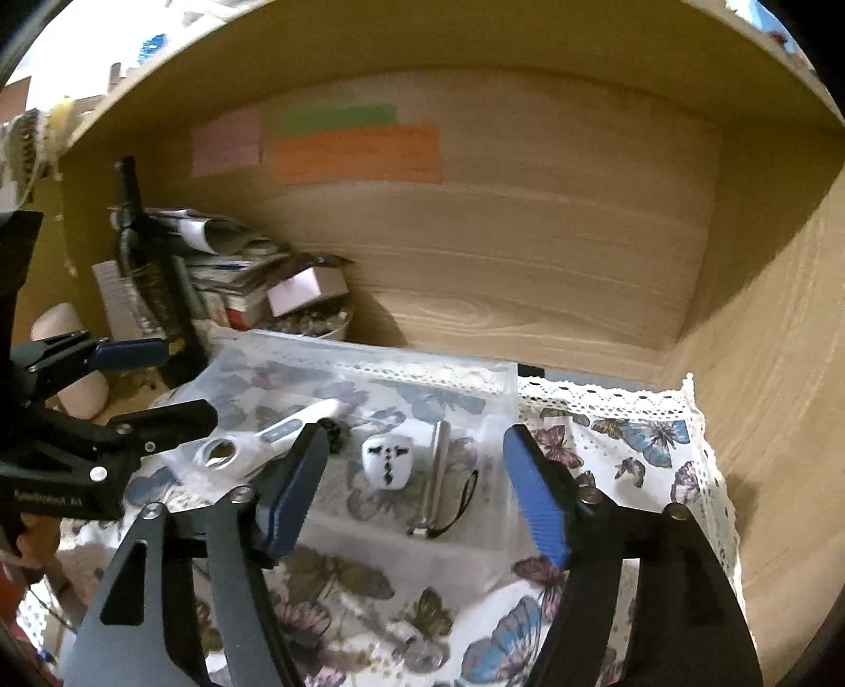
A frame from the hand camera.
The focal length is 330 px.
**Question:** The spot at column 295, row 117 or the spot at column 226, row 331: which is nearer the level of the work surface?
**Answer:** The spot at column 226, row 331

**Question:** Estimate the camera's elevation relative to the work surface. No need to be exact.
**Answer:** 225 mm

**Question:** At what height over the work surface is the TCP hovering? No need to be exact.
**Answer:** 120 mm

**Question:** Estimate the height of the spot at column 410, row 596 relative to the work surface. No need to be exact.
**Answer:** 0 mm

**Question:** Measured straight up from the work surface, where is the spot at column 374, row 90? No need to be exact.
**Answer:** 297 mm

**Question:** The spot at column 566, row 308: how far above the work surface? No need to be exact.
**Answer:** 64 mm

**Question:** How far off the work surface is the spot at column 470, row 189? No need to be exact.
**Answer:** 183 mm

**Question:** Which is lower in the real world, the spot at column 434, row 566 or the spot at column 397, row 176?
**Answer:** The spot at column 434, row 566

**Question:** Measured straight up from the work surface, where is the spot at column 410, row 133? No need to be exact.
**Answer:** 243 mm

